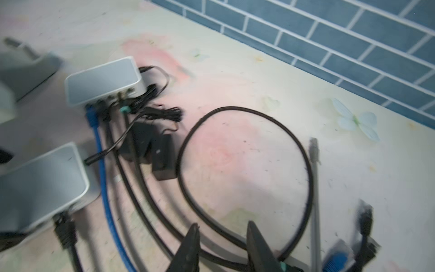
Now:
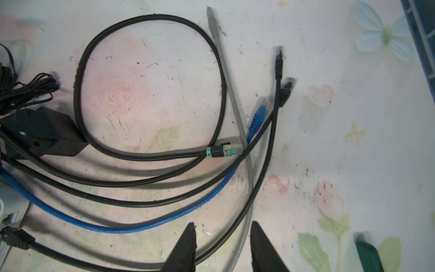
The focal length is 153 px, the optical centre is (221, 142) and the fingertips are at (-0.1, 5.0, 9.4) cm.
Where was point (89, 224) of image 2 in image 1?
[130, 260]
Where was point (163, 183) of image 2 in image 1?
[221, 268]
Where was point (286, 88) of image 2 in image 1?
[370, 250]
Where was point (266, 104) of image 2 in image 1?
[348, 252]
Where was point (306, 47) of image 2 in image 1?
[391, 219]
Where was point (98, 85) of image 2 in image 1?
[207, 137]
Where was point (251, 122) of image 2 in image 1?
[327, 261]
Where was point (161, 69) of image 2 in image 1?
[261, 157]
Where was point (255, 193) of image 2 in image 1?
out of view
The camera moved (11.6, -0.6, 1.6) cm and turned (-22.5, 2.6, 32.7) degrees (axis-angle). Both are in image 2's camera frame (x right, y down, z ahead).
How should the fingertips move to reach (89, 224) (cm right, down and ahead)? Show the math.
Match in image 1: (130, 260)
Lens distortion: small
Corrected for the turn = (130, 260) rotated by (22.5, -2.6, -32.7) degrees = (190, 211)
Parallax in x = 190 - 89 = 101 px
Pixels from centre = 190 - 221 = -31 px
Depth = (focal length × move right - pixels from centre × move ahead) / parallax = (153 × 11.6 - (-31) × 1.6) / 101 = (1774.8 - (-49.6)) / 101 = 1824.4 / 101 = 18.1 cm
Right of the camera ≈ -15.7 cm
Down from the camera ≈ 9.1 cm
From the fingertips = (right, down, depth) - fingertips = (-15.7, 9.1, 18.1) - (-0.1, 5.0, 9.4) = (-15.6, 4.1, 8.7) cm
Would closing now pinch that exact spot? no
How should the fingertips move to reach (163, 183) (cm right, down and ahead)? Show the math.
Match in image 1: (221, 268)
Lens distortion: small
Corrected for the turn = (221, 268) rotated by (22.5, -2.6, -32.7) degrees = (255, 177)
Parallax in x = 255 - 163 = 92 px
Pixels from centre = 255 - 221 = 34 px
Depth = (focal length × move right - pixels from centre × move ahead) / parallax = (153 × 11.6 - 34 × 1.6) / 92 = (1774.8 - 54.4) / 92 = 1720.4 / 92 = 18.7 cm
Right of the camera ≈ -7.1 cm
Down from the camera ≈ 4.7 cm
From the fingertips = (right, down, depth) - fingertips = (-7.1, 4.7, 18.7) - (-0.1, 5.0, 9.4) = (-7.0, -0.3, 9.3) cm
Would closing now pinch that exact spot? no
